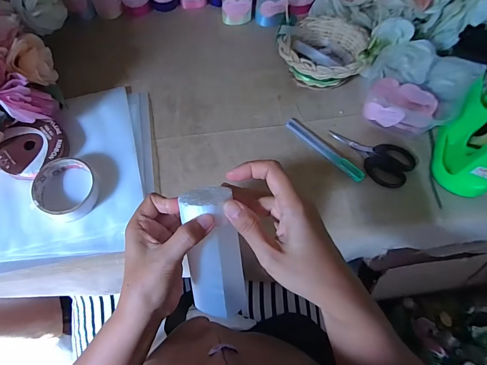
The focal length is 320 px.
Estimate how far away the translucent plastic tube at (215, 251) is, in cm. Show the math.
Opposite edges: (203, 187), (222, 319)
Physical span across the view ≈ 12.3 cm
Span in pixels = √((222 − 203)² + (319 − 187)²) = 133 px
Distance from the camera = focal length × physical span / span in pixels = 320 × 12.3 / 133 = 29.6 cm
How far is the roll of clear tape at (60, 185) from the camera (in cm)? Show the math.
Opposite edges: (30, 189), (98, 189)
Physical span across the view ≈ 8.9 cm
Span in pixels = 98 − 30 = 68 px
Distance from the camera = focal length × physical span / span in pixels = 320 × 8.9 / 68 = 41.9 cm
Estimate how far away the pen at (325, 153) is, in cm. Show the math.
Opposite edges: (288, 121), (363, 180)
Physical span across the view ≈ 13.3 cm
Span in pixels = √((363 − 288)² + (180 − 121)²) = 95 px
Distance from the camera = focal length × physical span / span in pixels = 320 × 13.3 / 95 = 44.8 cm
